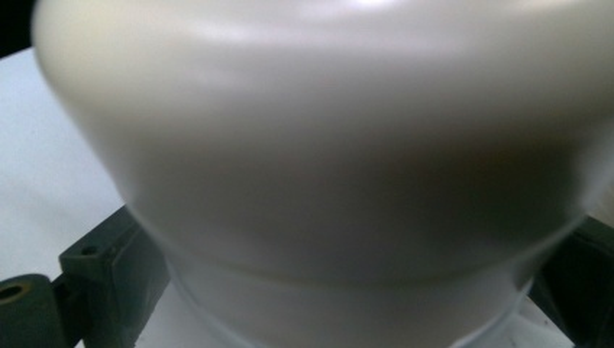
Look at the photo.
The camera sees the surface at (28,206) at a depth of seventeen centimetres.
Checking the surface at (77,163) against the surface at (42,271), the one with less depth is the surface at (42,271).
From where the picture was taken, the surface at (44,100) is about twenty-five centimetres away.
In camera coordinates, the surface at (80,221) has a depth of sixteen centimetres.
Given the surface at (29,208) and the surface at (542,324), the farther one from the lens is the surface at (29,208).
